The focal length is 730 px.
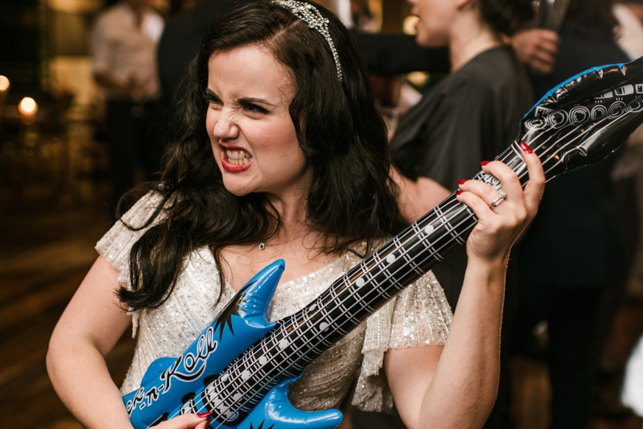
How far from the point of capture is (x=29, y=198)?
700 cm

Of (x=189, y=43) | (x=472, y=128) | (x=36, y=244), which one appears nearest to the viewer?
(x=472, y=128)

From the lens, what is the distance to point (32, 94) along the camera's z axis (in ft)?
26.2

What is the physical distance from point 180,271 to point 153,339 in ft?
0.40

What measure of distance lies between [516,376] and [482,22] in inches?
80.7

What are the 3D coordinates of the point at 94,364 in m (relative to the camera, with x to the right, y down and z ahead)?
(-0.35, 0.23, 1.11)

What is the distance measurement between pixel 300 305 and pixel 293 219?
162 mm

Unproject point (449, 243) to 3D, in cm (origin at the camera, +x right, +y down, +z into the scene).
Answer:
(15, 4, 86)

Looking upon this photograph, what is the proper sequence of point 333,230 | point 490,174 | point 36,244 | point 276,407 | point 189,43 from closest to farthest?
point 490,174 < point 276,407 < point 333,230 < point 189,43 < point 36,244

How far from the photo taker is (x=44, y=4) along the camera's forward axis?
10.8m

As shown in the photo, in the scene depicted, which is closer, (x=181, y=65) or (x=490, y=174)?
(x=490, y=174)

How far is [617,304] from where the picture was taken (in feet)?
9.16

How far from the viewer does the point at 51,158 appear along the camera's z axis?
27.3ft

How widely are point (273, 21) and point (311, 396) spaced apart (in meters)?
0.57

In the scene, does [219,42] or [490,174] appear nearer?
[490,174]

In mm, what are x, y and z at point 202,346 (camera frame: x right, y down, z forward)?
(-170, 189, 1033)

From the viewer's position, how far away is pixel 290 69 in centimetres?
107

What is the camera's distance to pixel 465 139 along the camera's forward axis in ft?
5.38

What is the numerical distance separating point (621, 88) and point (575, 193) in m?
1.23

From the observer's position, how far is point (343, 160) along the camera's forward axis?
3.86ft

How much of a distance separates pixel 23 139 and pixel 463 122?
20.8 feet

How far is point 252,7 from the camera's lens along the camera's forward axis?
3.69ft

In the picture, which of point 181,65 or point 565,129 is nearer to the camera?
point 565,129
